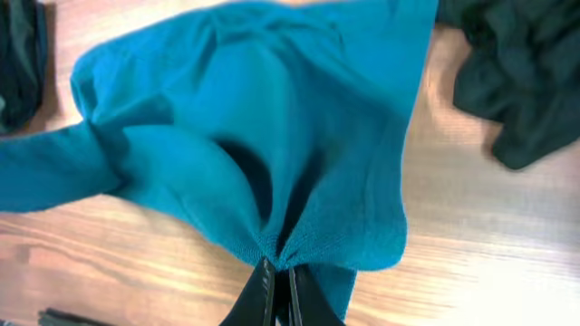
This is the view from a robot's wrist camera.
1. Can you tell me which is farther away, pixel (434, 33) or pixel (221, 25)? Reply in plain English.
Pixel (221, 25) is deeper.
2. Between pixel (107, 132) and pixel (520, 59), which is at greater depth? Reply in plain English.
Pixel (107, 132).
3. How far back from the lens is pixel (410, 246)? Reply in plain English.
Somewhere near 383 millimetres.
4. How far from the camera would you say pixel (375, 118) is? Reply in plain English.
It's 376 millimetres away.
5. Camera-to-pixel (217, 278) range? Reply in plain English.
Somewhere near 476 millimetres.
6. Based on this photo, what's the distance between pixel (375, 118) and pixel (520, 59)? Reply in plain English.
Close to 159 millimetres.
